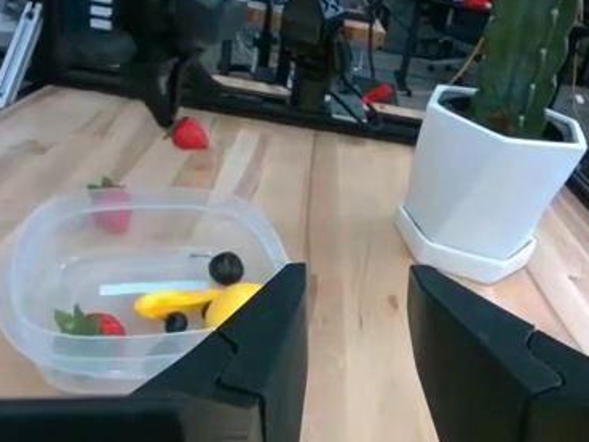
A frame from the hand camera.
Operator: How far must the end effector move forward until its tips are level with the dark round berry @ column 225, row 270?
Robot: Roughly 0.240m ahead of the tips.
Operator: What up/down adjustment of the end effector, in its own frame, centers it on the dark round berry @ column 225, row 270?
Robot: Go 0.126m down.
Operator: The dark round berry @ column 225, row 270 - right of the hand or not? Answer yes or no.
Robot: no
